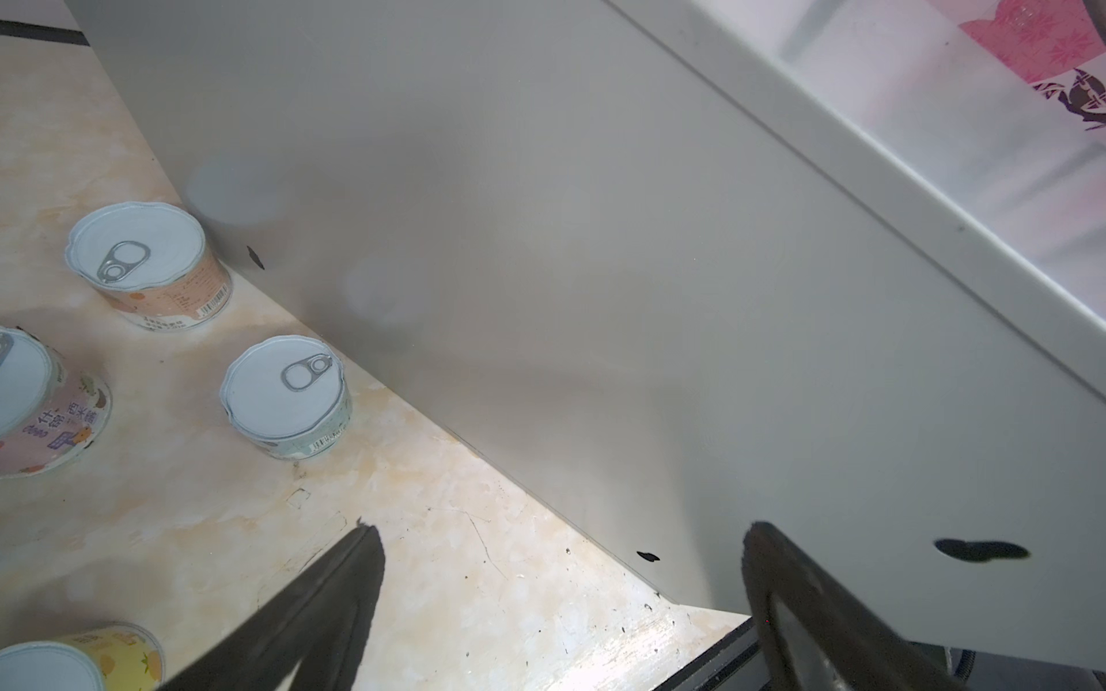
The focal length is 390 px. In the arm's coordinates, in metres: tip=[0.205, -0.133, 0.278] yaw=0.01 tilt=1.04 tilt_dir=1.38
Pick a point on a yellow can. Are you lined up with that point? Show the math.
Yellow can: at (114, 655)
Where the gripper would land if it went straight down: (447, 569)
Offset right in the picture ≈ -0.175 m
Offset up in the picture ≈ -0.037 m
Picture right, in the arm's axes = (cos(yaw), sin(yaw)) = (cos(0.01), sin(0.01)) = (1.000, 0.010)
Picture up, in the arm's axes = (-sin(yaw), cos(yaw)) = (-0.010, 1.000)
Move = offset right * picture right + offset up * picture up = -0.175 * (1.000, 0.010) + (-0.037) * (-0.010, 1.000) = (-0.175, -0.039) m
New position = tip + move = (0.205, -0.133) + (-0.175, -0.039) = (0.030, -0.172) m
Length of the move = sqrt((-0.175)^2 + (-0.039)^2) = 0.179 m
Lined up (within 0.02 m)? 0.179 >= 0.02, so no
